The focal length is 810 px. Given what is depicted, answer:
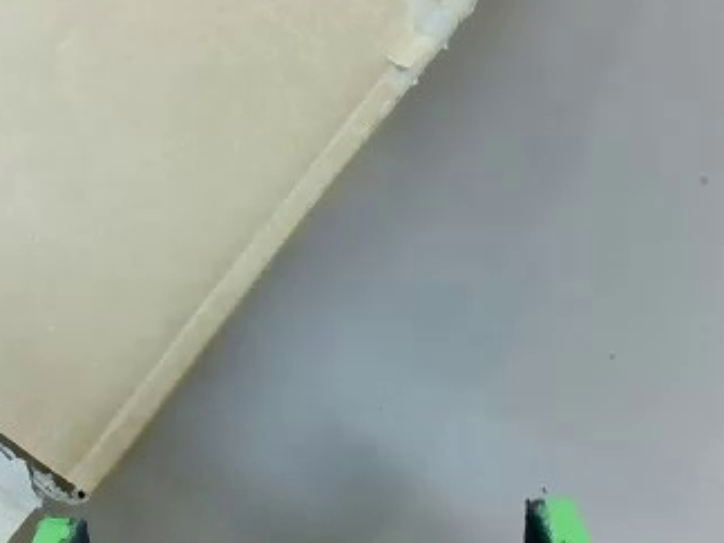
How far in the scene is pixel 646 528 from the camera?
0.275 m

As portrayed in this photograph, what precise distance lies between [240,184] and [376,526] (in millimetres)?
145

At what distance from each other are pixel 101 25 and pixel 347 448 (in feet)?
0.524

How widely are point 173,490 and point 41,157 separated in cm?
13.7

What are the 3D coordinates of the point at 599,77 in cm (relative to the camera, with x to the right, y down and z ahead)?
(9.4, -7.6, 30.4)

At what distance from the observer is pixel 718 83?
0.320 m

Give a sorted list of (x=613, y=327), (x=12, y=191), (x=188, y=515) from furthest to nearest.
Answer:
1. (x=613, y=327)
2. (x=188, y=515)
3. (x=12, y=191)

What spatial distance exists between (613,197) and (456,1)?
148 millimetres

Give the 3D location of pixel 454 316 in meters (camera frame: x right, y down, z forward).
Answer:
(0.031, 0.015, 0.271)

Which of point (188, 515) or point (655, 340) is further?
point (655, 340)

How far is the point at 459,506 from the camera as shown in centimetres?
26.0

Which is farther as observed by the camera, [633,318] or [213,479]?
[633,318]

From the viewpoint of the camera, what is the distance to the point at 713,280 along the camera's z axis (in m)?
0.300

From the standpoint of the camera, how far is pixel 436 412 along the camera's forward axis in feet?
0.865

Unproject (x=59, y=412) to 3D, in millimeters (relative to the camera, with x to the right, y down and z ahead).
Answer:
(-53, 25, 134)

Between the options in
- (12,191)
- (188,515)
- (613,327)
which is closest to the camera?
(12,191)

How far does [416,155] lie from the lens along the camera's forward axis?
279 mm

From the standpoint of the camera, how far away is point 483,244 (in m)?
0.278

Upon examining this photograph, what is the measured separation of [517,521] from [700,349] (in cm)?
9.9

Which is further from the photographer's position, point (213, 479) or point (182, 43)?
point (213, 479)

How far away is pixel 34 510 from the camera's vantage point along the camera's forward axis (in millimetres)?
141

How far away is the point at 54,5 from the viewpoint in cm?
13.5

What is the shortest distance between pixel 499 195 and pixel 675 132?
87mm
